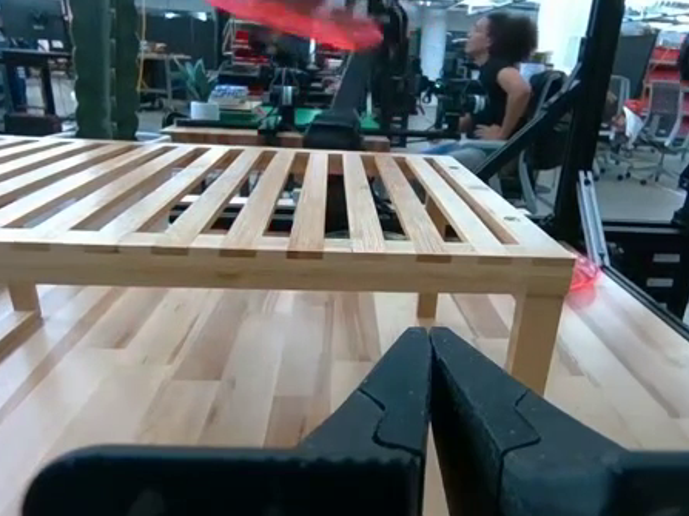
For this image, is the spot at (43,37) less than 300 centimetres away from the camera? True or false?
False.
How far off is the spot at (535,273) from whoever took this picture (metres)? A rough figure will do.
0.22 metres.
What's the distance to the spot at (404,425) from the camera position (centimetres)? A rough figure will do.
6 centimetres.
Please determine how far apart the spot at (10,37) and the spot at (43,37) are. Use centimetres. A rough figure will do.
29 centimetres.
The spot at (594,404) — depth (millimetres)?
382 millimetres.
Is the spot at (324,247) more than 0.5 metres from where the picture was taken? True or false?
False.
